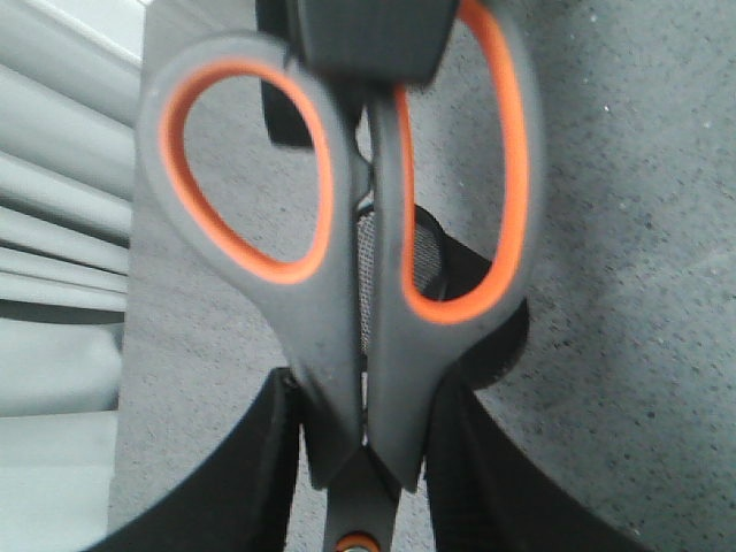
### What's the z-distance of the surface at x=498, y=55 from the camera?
approximately 10.0 cm

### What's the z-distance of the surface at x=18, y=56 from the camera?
approximately 67.7 cm

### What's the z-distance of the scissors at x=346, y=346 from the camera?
approximately 10.2 cm

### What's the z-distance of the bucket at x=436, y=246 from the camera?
approximately 26.6 cm

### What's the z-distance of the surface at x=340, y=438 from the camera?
approximately 10.8 cm

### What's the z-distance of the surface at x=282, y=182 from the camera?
approximately 51.5 cm

